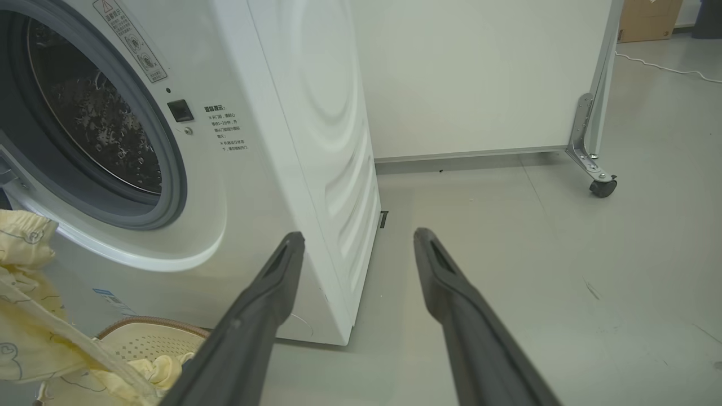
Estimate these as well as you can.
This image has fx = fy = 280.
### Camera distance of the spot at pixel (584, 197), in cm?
approx. 73.4 centimeters

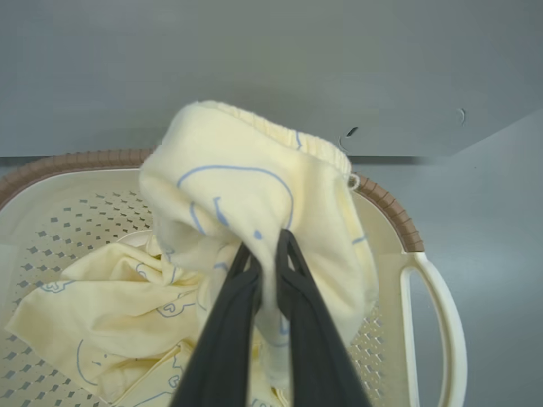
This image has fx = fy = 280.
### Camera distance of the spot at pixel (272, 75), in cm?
approx. 16.3 centimeters

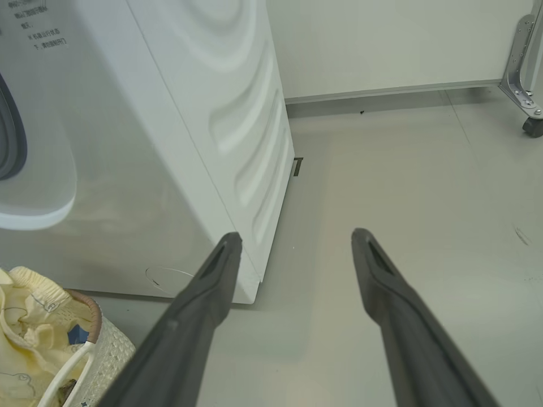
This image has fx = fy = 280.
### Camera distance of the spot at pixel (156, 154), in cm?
approx. 25.1 centimeters

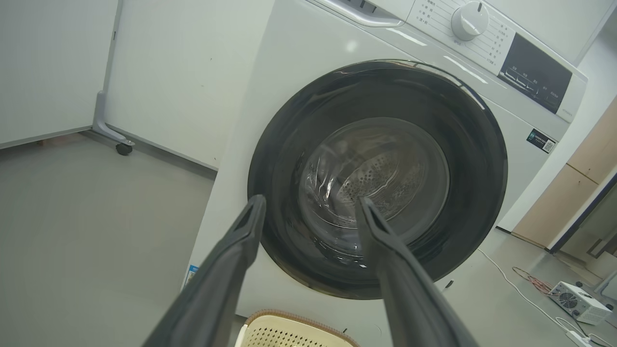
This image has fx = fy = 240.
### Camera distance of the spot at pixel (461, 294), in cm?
approx. 118.6 centimeters

